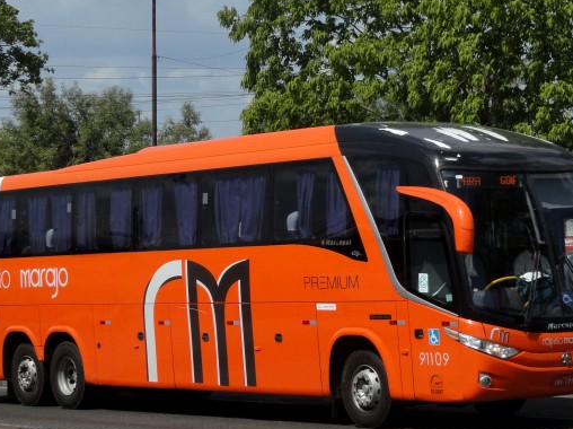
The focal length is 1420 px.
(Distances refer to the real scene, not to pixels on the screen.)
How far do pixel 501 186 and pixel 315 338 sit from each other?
310 cm

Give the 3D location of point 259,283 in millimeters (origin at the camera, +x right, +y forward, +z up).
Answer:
(-337, 18030, -883)

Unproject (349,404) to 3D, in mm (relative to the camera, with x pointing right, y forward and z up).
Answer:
(743, 16803, -2255)

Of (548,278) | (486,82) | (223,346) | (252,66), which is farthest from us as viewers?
(252,66)

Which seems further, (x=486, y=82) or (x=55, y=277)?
(x=486, y=82)

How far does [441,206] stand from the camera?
15.4 metres

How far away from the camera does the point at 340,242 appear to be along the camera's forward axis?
1686cm

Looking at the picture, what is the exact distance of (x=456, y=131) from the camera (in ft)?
55.2

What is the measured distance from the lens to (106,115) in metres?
72.6

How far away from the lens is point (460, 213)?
14.7m

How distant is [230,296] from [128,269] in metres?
2.46

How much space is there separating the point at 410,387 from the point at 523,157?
2.96 meters

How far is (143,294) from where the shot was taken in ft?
66.1

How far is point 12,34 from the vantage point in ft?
175

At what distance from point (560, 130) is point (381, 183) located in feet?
36.2

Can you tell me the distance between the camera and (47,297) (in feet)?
72.4

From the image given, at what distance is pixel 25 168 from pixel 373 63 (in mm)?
43546

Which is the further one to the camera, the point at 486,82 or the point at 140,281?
the point at 486,82

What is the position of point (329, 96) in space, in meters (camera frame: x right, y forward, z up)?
(0.96, 31.32, 2.60)

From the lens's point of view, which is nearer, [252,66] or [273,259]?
[273,259]

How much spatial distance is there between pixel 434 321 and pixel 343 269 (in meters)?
1.62

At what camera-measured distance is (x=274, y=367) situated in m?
18.0

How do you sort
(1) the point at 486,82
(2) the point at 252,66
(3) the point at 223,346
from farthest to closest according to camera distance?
(2) the point at 252,66 → (1) the point at 486,82 → (3) the point at 223,346
